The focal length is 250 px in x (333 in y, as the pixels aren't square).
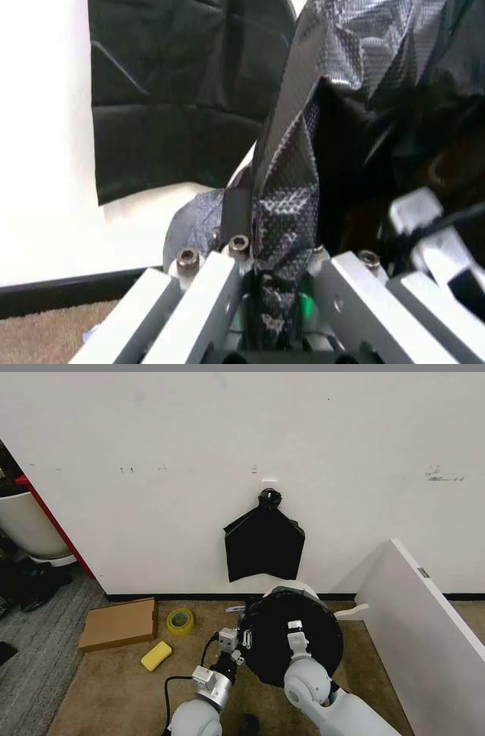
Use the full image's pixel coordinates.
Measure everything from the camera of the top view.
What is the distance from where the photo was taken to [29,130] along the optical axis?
34.8 centimetres

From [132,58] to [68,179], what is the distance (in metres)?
0.186

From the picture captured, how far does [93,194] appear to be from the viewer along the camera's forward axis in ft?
1.384

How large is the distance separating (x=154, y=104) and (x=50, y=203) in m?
0.210

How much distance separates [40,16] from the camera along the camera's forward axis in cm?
30.9

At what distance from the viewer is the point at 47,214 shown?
402mm

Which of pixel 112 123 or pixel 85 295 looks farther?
pixel 85 295

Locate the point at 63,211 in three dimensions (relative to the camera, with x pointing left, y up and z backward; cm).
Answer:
(29.6, -3.6, -41.0)

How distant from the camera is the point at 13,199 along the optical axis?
0.372 m

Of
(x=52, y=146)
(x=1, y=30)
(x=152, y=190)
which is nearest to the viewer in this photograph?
(x=1, y=30)

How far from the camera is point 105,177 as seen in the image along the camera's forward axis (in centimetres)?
37.2

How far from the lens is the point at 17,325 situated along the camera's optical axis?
1.421 feet

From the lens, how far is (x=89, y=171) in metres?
0.404

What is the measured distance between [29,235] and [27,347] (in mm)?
145

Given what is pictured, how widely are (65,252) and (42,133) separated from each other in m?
0.171

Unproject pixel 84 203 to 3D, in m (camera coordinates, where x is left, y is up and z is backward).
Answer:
(0.267, -0.028, -0.421)

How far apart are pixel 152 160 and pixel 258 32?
0.751 feet

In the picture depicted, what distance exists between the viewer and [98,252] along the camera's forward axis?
1.531 ft

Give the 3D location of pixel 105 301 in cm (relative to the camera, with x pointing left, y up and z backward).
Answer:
(27.9, -18.2, -50.6)

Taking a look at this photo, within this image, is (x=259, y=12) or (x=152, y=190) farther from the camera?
(x=152, y=190)

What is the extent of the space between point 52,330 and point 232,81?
1.508 feet

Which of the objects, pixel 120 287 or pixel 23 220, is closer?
pixel 23 220

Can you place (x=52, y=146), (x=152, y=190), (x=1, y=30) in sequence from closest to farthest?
(x=1, y=30) → (x=52, y=146) → (x=152, y=190)
